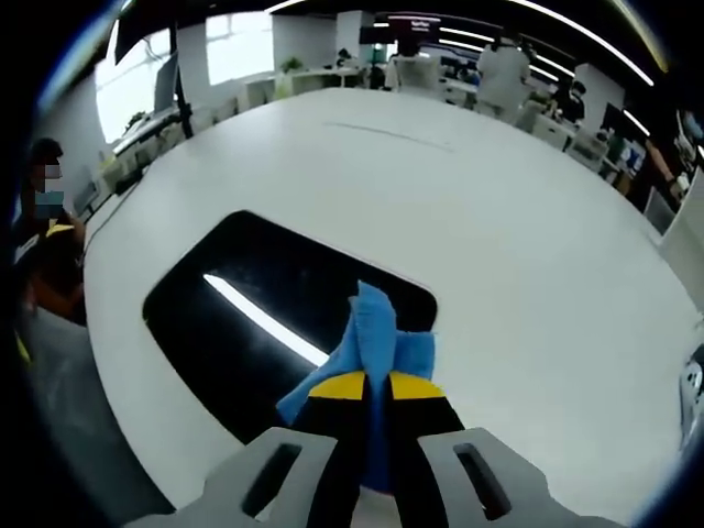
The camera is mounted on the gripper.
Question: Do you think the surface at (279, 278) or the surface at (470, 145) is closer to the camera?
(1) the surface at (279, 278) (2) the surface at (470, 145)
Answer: (1)

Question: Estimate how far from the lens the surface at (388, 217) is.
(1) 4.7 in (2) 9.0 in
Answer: (2)

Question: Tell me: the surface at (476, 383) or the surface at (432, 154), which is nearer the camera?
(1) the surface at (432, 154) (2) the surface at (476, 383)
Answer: (2)

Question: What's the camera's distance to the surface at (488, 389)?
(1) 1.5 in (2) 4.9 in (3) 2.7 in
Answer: (2)

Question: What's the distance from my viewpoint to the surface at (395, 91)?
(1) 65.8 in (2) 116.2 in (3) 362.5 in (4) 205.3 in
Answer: (1)

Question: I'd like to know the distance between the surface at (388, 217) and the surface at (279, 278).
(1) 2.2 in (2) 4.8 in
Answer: (2)

